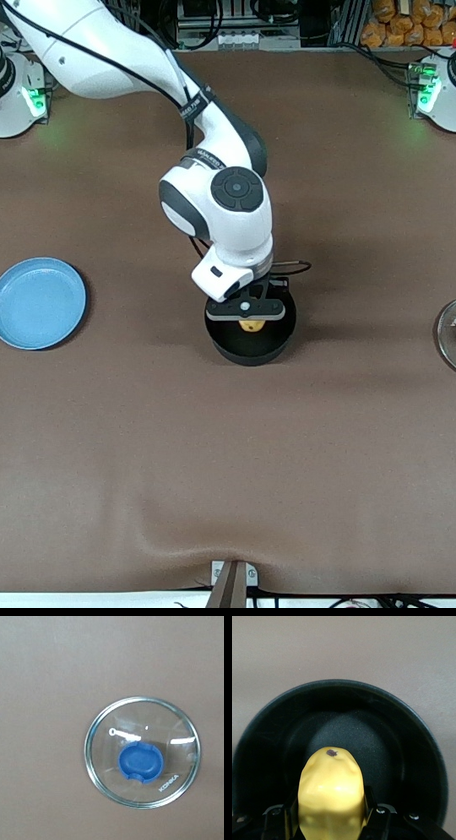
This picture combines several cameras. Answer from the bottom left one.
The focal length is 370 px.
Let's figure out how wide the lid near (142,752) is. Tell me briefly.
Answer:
Roughly 17.3 cm.
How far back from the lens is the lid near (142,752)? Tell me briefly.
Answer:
The depth is 49.3 cm.
